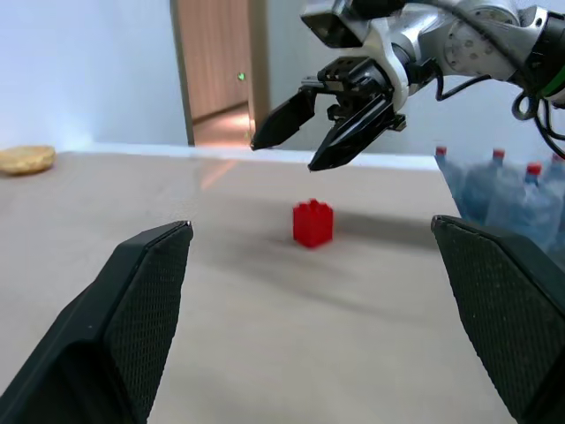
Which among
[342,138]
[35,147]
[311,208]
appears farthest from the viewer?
[35,147]

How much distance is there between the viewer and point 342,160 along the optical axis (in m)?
0.265

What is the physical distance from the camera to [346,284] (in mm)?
301

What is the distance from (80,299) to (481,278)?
0.084 metres

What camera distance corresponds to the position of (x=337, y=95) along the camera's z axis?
28.4cm

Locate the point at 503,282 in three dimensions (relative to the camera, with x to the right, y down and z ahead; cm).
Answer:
(4.6, 1.4, 7.1)

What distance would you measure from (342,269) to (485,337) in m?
0.247

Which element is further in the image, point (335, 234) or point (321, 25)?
point (335, 234)

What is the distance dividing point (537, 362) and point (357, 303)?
0.221 metres

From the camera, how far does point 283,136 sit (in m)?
0.304

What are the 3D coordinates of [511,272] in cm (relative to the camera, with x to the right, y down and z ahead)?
(4.5, 1.2, 6.8)

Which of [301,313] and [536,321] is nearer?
[536,321]

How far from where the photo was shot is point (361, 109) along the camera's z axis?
26.3 cm

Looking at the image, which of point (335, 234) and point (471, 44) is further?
point (335, 234)

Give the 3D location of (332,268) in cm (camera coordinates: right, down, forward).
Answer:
(4.7, 5.1, 32.6)

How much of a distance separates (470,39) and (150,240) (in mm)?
306

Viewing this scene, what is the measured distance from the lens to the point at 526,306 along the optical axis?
2.54 inches

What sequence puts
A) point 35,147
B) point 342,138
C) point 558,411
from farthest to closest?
point 35,147 > point 342,138 > point 558,411

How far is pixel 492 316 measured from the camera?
2.93 inches

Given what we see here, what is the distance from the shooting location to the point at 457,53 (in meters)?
0.287

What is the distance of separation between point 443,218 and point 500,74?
262 mm

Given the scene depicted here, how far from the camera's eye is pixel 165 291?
0.263ft
